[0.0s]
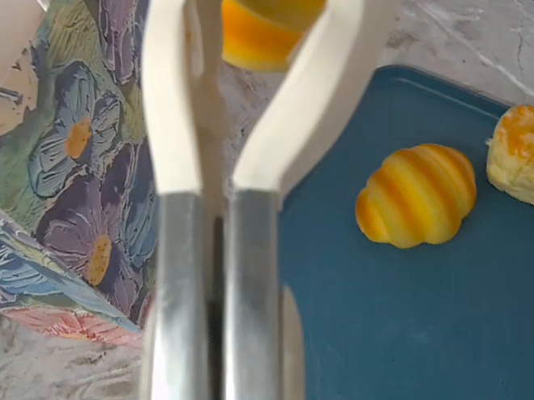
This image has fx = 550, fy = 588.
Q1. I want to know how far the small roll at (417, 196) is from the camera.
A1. Roughly 0.396 m

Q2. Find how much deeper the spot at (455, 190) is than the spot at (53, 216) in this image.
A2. Roughly 0.158 m

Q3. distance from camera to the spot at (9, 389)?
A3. Roughly 0.420 m

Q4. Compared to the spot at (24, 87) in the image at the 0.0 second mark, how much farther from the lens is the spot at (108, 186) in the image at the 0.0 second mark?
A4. Roughly 0.078 m

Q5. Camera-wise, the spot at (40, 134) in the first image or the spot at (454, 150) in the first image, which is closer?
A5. The spot at (40, 134) in the first image

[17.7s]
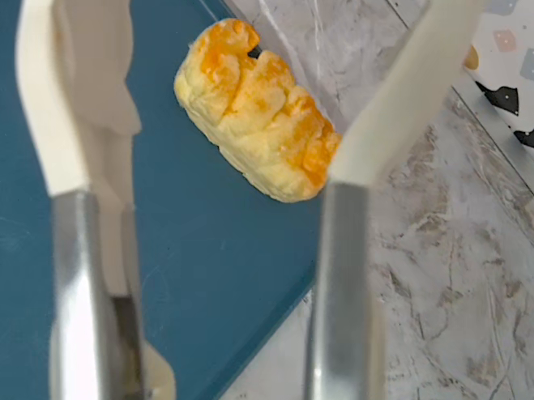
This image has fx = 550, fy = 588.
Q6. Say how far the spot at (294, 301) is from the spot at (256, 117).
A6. Roughly 0.110 m

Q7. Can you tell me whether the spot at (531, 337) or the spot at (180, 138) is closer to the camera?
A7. The spot at (180, 138)

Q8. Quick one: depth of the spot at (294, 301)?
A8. Roughly 0.345 m

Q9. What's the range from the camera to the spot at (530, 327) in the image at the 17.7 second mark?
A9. Roughly 0.431 m

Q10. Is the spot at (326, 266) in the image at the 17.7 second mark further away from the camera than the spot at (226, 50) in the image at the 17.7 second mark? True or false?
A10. False

